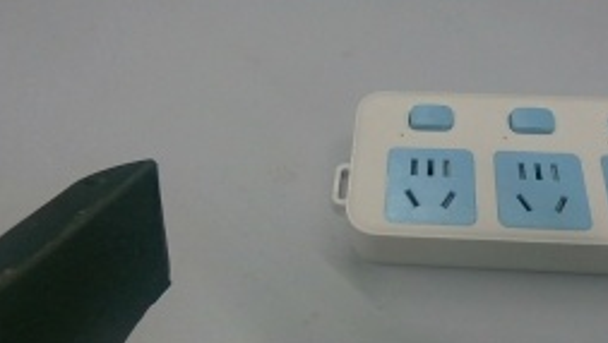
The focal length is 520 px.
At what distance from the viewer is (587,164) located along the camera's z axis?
0.192 meters

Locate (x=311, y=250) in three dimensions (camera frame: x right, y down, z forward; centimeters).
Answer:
(0.4, 3.3, 22.2)

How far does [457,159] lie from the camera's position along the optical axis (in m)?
0.202

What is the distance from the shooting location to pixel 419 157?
20.5 cm

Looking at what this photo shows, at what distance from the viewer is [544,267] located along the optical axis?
0.638 feet

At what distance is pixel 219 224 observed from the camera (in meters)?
0.235

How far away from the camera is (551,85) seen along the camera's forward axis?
25.3 centimetres

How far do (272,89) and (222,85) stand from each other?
2.8cm

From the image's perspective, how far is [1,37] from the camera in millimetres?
324

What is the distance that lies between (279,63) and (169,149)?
74mm

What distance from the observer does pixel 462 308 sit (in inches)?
7.84

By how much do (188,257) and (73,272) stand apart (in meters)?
0.158

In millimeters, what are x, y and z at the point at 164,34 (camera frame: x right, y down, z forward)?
(-79, -79, 309)

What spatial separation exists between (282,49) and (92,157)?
0.364ft

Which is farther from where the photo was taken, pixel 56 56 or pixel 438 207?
pixel 56 56

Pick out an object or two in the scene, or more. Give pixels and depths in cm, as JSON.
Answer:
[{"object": "power strip", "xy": [553, 181], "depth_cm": 19.0}]

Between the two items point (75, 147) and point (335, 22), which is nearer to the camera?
point (75, 147)

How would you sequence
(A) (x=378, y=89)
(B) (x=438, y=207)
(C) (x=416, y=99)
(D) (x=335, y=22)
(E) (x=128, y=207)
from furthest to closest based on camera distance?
(D) (x=335, y=22)
(A) (x=378, y=89)
(C) (x=416, y=99)
(B) (x=438, y=207)
(E) (x=128, y=207)
